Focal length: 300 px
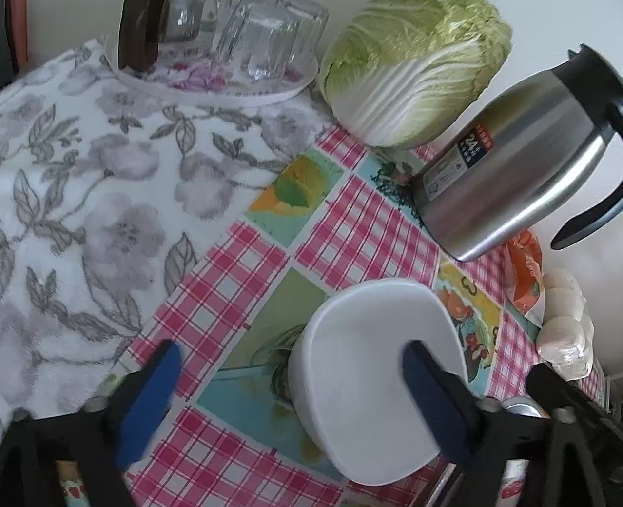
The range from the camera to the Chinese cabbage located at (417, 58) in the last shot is 19.5 centimeters.
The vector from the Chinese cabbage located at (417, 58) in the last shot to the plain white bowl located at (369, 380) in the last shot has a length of 25.2 centimeters.
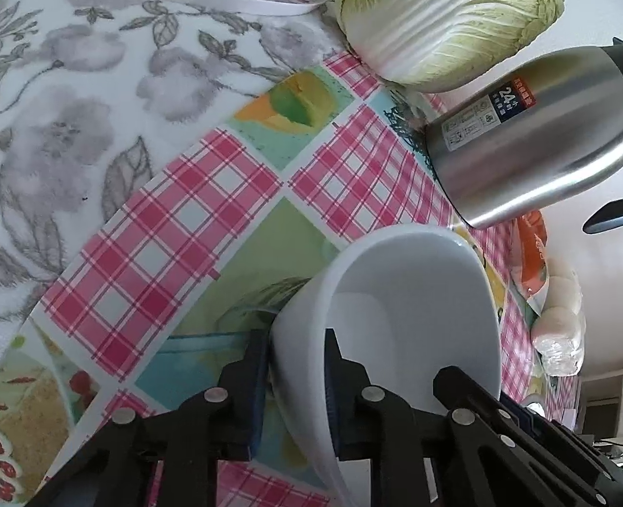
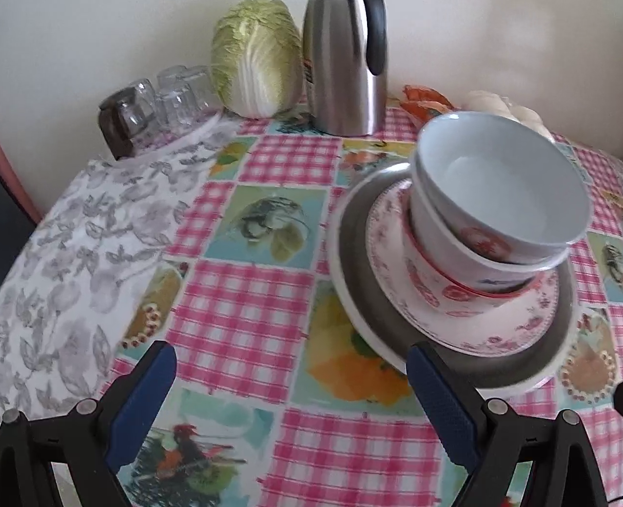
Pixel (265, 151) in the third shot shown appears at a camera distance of 40.3 centimeters.
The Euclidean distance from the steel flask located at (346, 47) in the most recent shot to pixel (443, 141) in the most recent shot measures 25.7 centimeters.
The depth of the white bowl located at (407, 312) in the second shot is 15.3 centimeters.
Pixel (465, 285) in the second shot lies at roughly 13.1 centimeters from the camera.
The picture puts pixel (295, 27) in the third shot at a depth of 36.9 centimeters.
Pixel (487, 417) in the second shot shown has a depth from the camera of 9.5 centimeters.
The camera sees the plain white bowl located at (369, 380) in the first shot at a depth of 19.7 centimeters.
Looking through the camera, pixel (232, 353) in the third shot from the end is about 17.2 centimeters away.
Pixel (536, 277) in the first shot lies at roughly 30.0 centimeters from the camera.
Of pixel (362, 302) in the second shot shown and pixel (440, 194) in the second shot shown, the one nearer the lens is pixel (362, 302) in the second shot shown.
